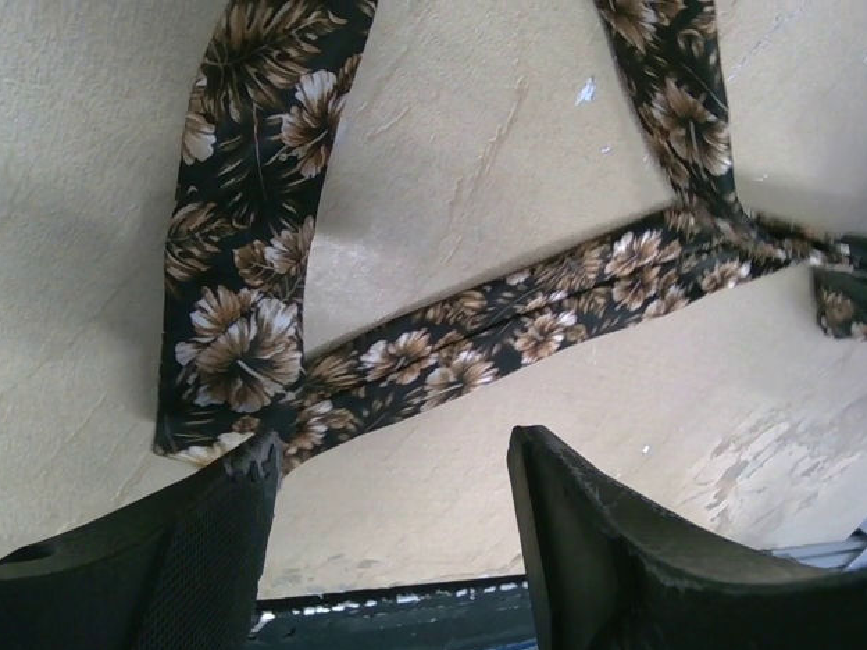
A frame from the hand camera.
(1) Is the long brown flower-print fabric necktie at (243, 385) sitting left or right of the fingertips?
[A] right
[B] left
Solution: B
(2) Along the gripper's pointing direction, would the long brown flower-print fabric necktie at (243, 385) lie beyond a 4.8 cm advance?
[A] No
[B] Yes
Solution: A
